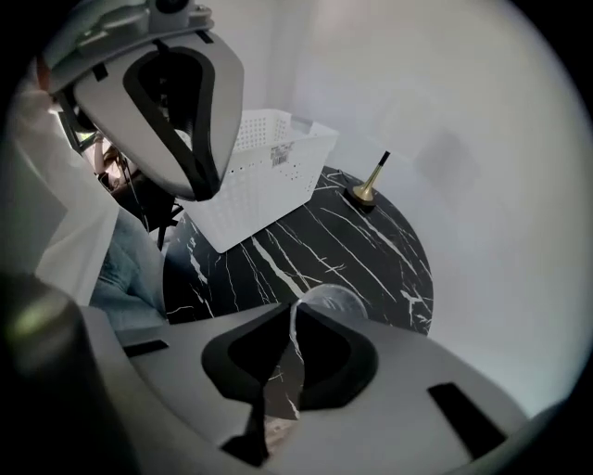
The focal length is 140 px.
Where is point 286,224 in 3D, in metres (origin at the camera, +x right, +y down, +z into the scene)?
(-0.030, -0.030, 0.372)

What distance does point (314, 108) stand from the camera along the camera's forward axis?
2.115ft

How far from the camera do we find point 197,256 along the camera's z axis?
0.280 metres

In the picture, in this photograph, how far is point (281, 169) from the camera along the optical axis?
0.236 m

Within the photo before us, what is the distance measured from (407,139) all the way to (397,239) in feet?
1.002

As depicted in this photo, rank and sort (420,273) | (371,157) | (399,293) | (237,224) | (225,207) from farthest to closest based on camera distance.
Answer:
1. (371,157)
2. (420,273)
3. (399,293)
4. (237,224)
5. (225,207)

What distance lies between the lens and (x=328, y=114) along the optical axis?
0.598 m

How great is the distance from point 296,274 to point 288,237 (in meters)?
0.098

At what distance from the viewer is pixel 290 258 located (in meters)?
0.320

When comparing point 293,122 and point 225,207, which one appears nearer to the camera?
point 225,207

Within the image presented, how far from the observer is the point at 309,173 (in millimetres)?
314

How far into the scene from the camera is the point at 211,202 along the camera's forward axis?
17.9 centimetres

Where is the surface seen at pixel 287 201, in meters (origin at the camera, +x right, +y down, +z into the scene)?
(-0.025, -0.085, 0.341)

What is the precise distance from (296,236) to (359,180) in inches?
17.42

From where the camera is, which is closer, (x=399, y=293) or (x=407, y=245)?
(x=399, y=293)

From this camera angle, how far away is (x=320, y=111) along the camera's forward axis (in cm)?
62.9

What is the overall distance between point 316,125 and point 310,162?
0.115 meters

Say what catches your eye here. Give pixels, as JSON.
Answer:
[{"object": "clear cup", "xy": [333, 300]}]
